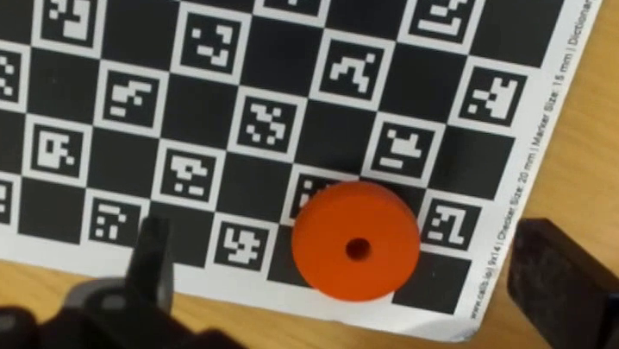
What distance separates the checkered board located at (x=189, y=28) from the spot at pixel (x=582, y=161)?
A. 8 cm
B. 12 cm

B.

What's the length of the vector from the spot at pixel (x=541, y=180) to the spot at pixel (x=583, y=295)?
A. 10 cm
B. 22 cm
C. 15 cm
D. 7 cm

D.

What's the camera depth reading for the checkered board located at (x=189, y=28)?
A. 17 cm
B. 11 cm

A.

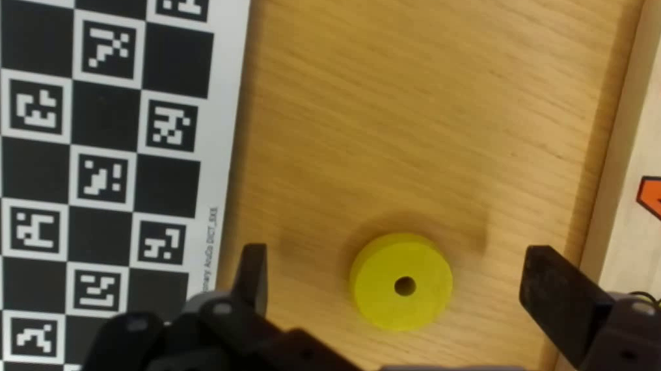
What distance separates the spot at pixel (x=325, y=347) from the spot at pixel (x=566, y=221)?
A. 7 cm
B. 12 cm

B.

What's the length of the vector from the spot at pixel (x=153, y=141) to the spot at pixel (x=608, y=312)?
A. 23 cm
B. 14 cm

B.

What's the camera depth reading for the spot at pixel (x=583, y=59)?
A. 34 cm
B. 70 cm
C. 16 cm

C.

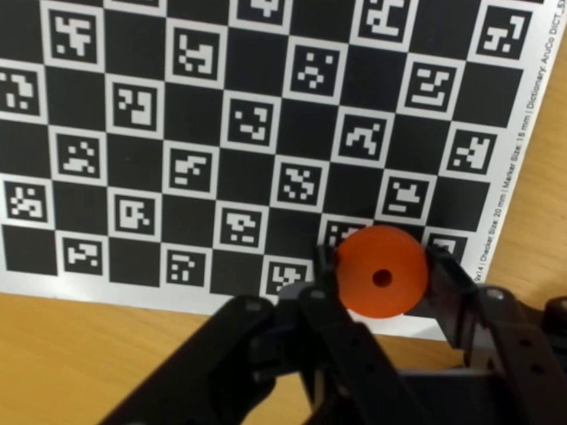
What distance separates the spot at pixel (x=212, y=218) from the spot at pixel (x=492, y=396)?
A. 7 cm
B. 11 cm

B.

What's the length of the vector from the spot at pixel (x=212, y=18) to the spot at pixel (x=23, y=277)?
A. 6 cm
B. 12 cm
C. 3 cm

B.

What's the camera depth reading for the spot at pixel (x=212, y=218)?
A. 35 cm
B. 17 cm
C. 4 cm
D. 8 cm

B.

